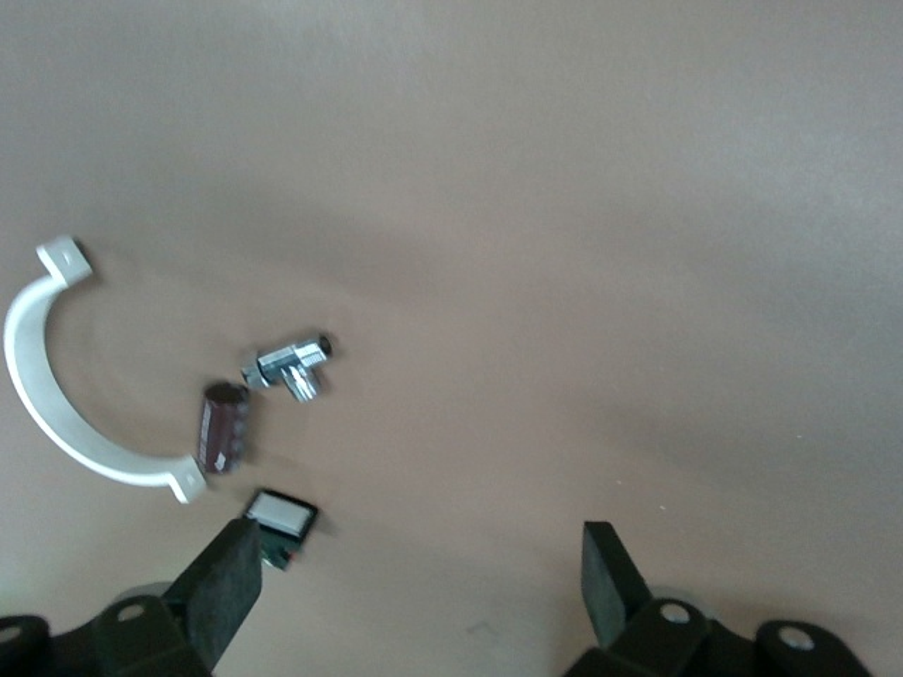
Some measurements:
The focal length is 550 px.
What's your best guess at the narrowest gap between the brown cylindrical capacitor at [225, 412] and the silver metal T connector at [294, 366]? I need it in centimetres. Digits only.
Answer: 1.8
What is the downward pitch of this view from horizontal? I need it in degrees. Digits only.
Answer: 67
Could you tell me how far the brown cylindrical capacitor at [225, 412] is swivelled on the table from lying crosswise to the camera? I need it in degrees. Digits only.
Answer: 77
